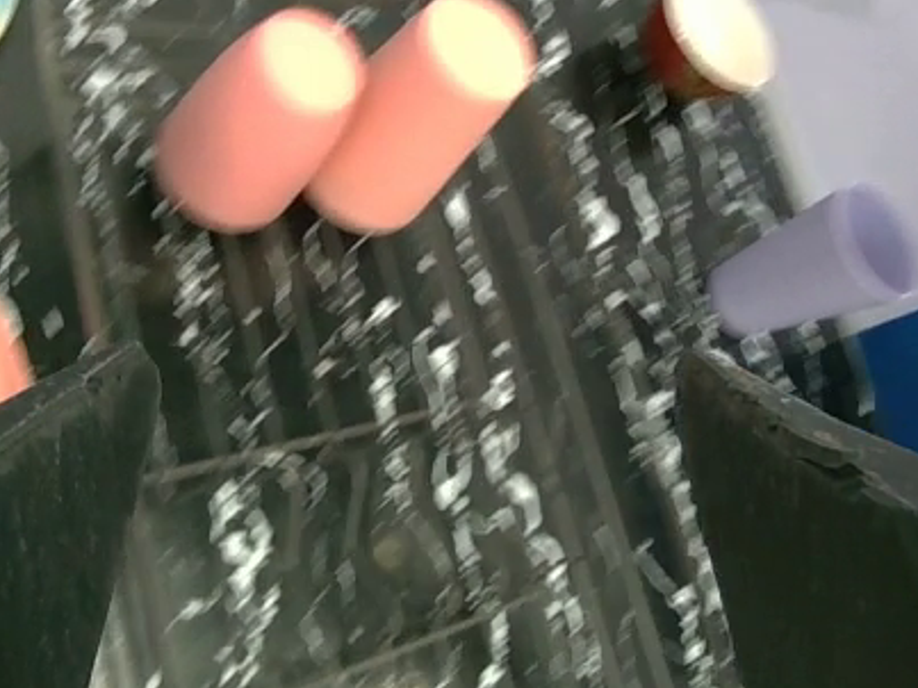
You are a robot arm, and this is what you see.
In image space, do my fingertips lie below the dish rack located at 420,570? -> no
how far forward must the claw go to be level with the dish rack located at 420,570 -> 98 mm
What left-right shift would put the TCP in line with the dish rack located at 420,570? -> 5 mm to the left
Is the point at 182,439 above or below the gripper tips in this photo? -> below
